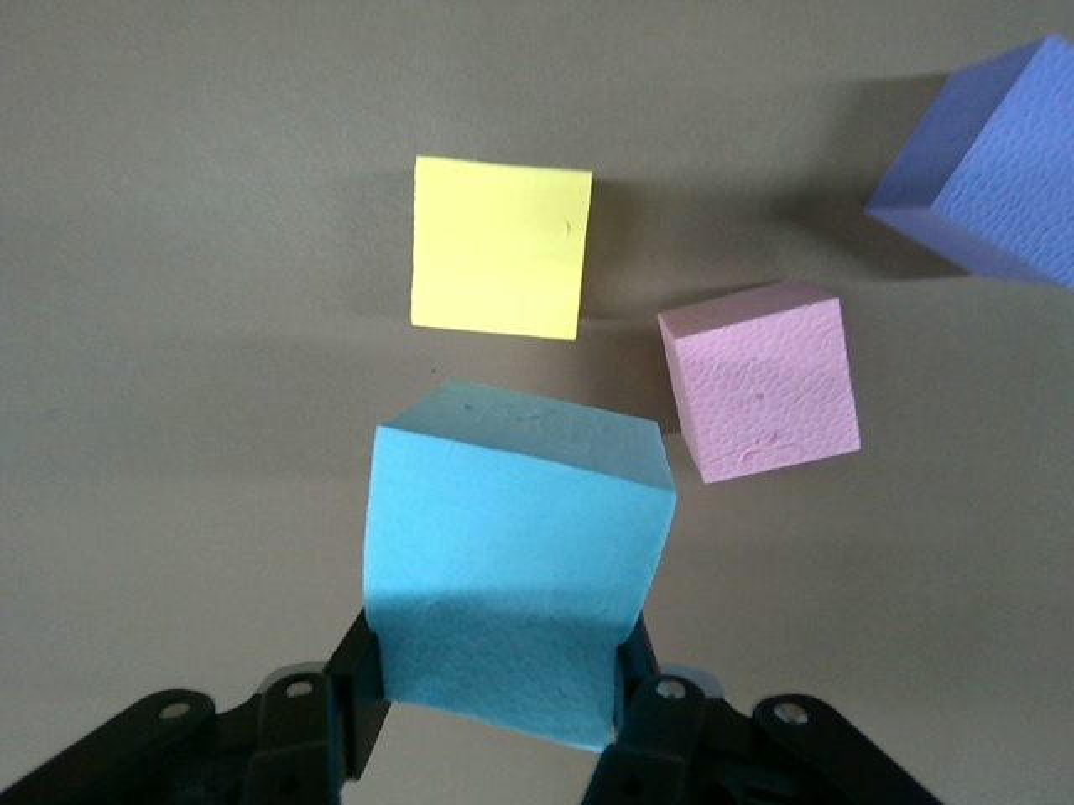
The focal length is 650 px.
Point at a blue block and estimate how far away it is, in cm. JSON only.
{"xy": [521, 512], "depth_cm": 12.4}
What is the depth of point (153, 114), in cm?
28.1
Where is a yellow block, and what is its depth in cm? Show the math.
Location: (497, 227)
Edge pixels: (415, 240), (582, 256)
Span in pixels = √((582 - 415)² + (256 - 240)²) = 168 px
Physical span ≈ 6.0 cm
Distance from the camera = focal length × physical span / span in pixels = 650 × 6.0 / 168 = 23.2 cm
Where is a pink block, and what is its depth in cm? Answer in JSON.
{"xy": [759, 368], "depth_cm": 23.7}
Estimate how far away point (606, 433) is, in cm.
14.3
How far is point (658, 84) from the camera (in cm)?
26.7
